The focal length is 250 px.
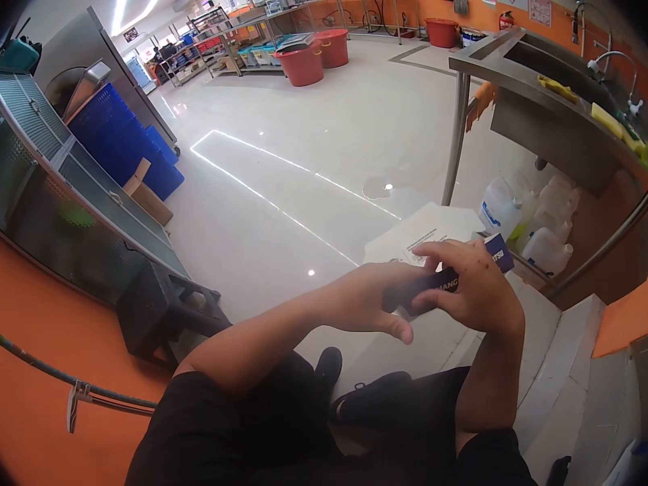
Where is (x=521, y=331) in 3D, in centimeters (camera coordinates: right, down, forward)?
(23.8, 10.3, 21.5)

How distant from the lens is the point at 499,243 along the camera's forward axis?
12.09 inches

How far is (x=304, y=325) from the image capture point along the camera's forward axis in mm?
298

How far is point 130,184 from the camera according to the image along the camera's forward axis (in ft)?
4.614

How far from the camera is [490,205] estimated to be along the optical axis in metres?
0.885

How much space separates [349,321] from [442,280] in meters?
0.128

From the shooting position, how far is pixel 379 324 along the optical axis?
0.271 meters

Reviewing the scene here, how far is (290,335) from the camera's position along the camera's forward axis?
30.3 cm

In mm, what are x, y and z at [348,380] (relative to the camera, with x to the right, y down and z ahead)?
(77, 431, 701)

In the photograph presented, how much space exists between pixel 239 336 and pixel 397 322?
0.635 feet

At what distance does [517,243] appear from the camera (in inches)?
36.11

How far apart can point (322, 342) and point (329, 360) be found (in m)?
0.069

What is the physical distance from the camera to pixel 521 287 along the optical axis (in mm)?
565

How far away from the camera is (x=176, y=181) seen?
1.791m

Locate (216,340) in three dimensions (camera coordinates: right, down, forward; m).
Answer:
(-0.142, 0.128, 0.291)

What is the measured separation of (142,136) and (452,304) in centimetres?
204.5
